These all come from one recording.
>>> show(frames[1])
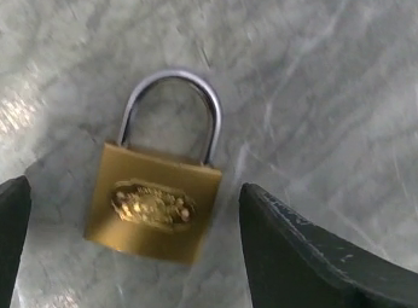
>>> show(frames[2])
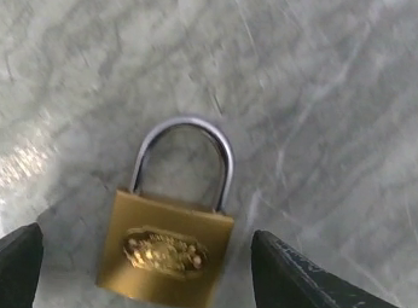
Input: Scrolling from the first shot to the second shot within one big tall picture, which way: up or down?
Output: Up.
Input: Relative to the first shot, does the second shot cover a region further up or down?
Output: Up.
